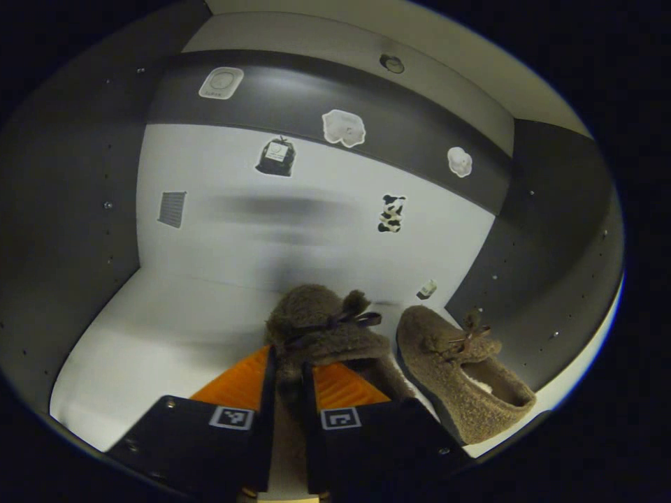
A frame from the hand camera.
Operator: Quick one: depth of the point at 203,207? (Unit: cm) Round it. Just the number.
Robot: 19
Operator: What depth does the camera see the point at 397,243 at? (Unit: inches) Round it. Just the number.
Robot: 11
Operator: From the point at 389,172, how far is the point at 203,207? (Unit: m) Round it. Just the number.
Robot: 0.20
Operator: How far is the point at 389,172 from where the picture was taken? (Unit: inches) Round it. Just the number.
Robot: 9
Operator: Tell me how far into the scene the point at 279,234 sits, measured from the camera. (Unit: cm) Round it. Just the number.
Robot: 23
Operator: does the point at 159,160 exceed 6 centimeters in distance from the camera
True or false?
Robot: True
